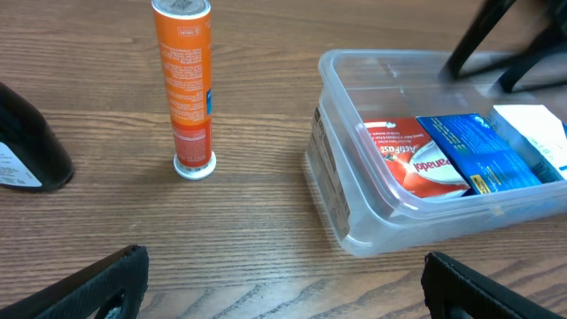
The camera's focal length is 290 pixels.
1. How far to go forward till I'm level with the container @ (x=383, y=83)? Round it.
The axial distance from the jaws to the container @ (x=383, y=83) is 0.19 m.
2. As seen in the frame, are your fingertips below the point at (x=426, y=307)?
No.
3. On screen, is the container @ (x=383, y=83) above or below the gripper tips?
The container @ (x=383, y=83) appears above the gripper tips in the photo.
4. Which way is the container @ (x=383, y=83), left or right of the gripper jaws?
In this image, the container @ (x=383, y=83) sits on the gripper's right.
